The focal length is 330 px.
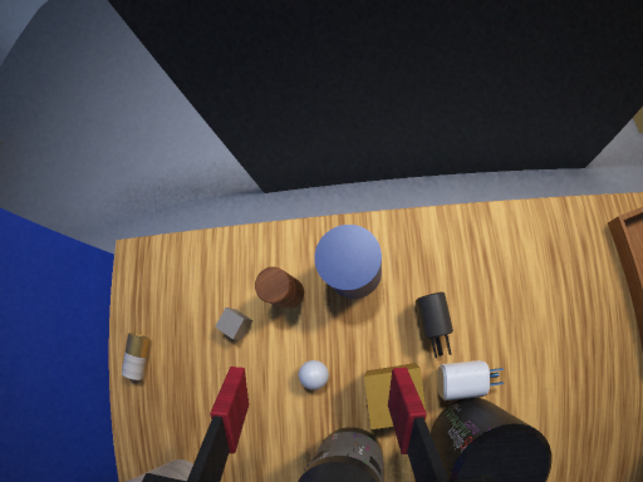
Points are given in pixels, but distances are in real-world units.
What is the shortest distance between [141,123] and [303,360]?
1.44m

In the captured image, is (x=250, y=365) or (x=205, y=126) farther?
(x=205, y=126)

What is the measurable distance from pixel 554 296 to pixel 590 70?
0.58 metres

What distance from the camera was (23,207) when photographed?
4.529 feet

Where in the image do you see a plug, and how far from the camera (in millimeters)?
(435, 320), 259 millimeters

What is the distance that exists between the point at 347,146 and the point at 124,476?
2.674 ft

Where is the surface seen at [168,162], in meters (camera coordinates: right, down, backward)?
(-0.603, -0.310, -1.196)

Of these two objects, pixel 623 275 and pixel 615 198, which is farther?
pixel 615 198

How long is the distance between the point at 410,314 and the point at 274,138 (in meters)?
0.60

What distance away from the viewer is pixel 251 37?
0.47m

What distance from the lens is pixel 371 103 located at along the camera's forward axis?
65.7 centimetres

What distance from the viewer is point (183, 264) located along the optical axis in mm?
357

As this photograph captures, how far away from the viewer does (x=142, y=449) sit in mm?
303

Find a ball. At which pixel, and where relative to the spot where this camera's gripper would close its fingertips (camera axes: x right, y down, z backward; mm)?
[313,374], offset (-6, 52, -139)

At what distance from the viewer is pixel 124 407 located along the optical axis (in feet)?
1.05

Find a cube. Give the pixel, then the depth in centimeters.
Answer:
(381, 393), 24.2 centimeters

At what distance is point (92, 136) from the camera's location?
137.5cm

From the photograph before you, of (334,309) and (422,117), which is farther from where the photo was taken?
(422,117)

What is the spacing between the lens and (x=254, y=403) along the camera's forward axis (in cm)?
30.0

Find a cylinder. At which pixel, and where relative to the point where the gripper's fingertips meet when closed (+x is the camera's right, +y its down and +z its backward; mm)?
(349,260), offset (23, -49, -125)

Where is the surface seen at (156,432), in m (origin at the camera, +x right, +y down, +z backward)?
(-0.190, 0.221, -0.307)

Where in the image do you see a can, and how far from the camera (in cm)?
[489, 443], 16.1 cm
